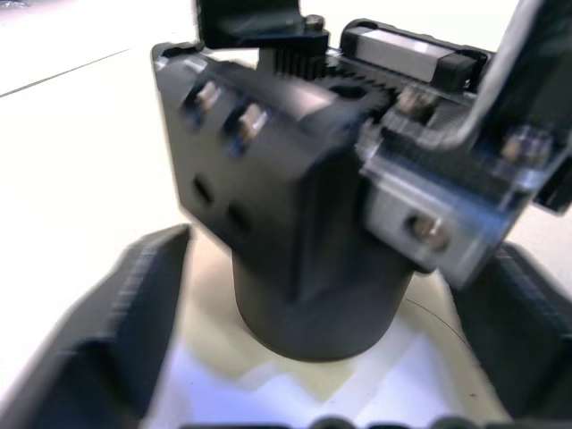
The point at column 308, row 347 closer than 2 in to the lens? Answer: No
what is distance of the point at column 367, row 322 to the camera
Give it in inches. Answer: Depth: 3.2 in.
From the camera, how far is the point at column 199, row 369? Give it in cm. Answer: That's 8.8 cm.
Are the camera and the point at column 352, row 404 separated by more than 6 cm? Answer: Yes
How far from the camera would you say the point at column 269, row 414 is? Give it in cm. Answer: The camera is 8.1 cm from the point at column 269, row 414.
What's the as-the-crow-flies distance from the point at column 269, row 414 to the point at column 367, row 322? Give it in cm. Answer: I'd say 3.2 cm.
